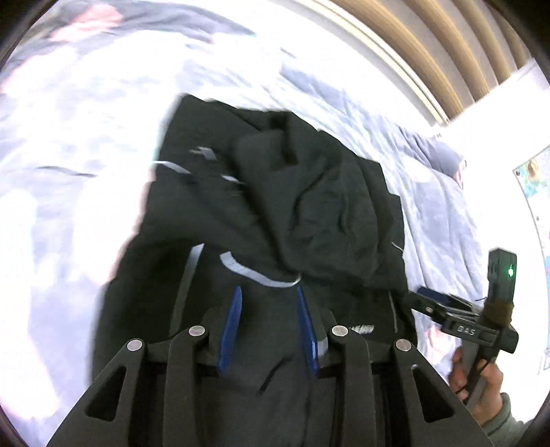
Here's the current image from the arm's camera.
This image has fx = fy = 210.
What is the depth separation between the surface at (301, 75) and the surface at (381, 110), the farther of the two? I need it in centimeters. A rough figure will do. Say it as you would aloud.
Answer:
Twenty-two centimetres.
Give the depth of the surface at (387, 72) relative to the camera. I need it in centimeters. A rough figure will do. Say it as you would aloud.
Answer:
Fifty-nine centimetres.
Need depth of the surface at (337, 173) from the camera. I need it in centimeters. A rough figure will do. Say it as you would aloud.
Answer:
Thirty-four centimetres.
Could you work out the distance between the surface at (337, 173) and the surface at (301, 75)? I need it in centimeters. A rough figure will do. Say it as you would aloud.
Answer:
Forty-six centimetres.
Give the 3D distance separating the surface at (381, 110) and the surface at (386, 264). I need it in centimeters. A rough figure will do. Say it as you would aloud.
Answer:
Eighty-one centimetres.
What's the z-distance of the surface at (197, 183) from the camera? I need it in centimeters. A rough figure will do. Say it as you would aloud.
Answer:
Twenty-four centimetres.
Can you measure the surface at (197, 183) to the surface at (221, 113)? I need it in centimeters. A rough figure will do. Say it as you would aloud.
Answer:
Sixteen centimetres.
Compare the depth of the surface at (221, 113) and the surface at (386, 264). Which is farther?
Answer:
The surface at (386, 264).
